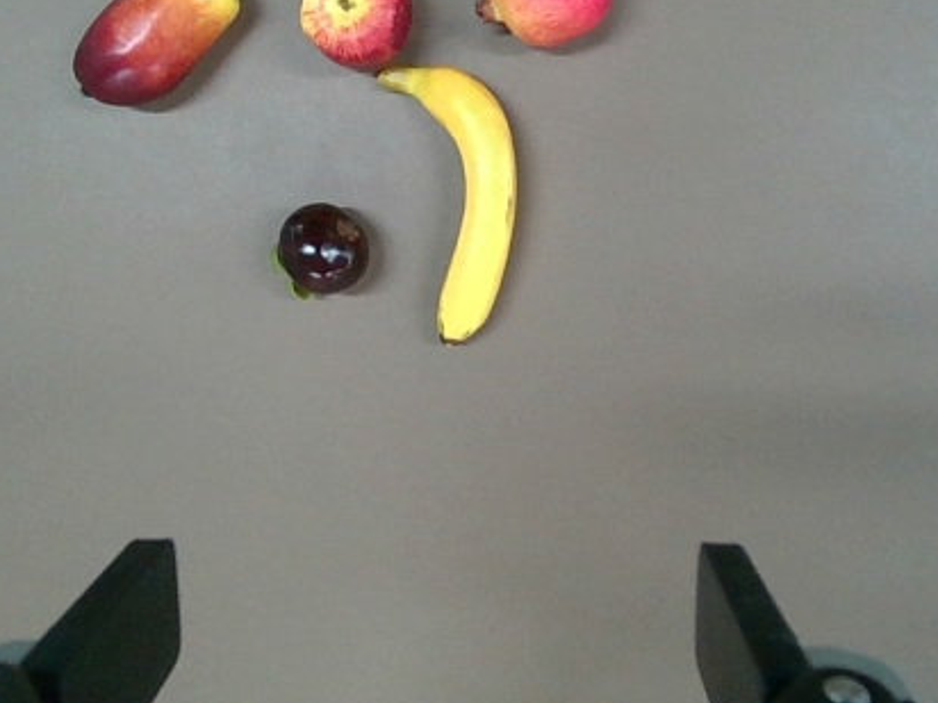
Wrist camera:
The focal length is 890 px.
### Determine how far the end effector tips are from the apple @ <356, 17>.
43.9 centimeters

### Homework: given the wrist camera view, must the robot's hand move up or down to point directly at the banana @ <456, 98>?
up

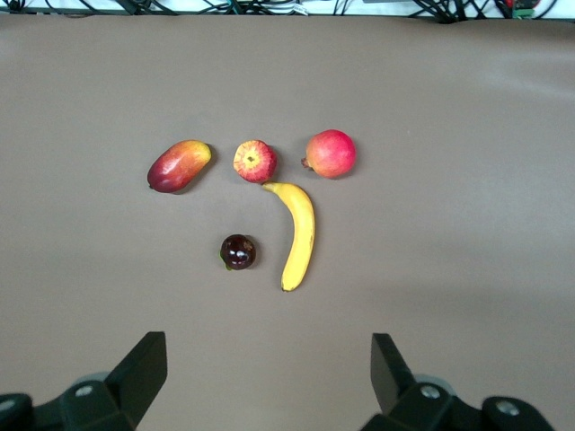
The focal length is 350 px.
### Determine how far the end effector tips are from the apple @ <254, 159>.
42.1 centimeters

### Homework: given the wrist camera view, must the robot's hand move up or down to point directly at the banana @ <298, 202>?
up

